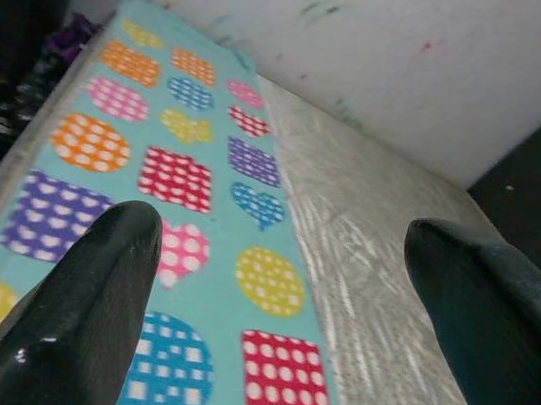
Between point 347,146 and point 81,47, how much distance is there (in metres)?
0.865

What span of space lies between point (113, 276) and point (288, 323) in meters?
0.546

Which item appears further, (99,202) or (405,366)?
(405,366)

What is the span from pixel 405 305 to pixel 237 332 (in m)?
0.441

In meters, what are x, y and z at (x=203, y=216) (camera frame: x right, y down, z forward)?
(-0.111, 0.023, 0.648)

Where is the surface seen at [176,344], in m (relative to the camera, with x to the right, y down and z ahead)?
(-0.111, 0.169, 0.457)

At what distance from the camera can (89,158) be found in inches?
23.29

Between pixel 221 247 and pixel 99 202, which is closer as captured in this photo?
pixel 99 202

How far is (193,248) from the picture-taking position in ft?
1.917

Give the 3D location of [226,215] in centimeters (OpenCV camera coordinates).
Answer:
(-7.7, 2.3, 68.5)

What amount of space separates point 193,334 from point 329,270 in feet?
1.125

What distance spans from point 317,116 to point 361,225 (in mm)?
552

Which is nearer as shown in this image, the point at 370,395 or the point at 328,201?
the point at 370,395

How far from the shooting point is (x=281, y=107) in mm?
1232

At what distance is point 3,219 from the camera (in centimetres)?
43.9

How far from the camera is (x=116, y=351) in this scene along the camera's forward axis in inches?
2.89

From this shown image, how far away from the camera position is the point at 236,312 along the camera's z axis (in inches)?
21.39

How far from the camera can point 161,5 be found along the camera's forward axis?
120.1cm

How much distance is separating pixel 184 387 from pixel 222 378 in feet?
0.164

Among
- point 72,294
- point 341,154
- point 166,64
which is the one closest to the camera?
point 72,294

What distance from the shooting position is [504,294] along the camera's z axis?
6.6cm

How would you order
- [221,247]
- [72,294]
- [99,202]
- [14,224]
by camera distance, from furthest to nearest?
1. [221,247]
2. [99,202]
3. [14,224]
4. [72,294]

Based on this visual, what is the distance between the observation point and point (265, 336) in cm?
54.1
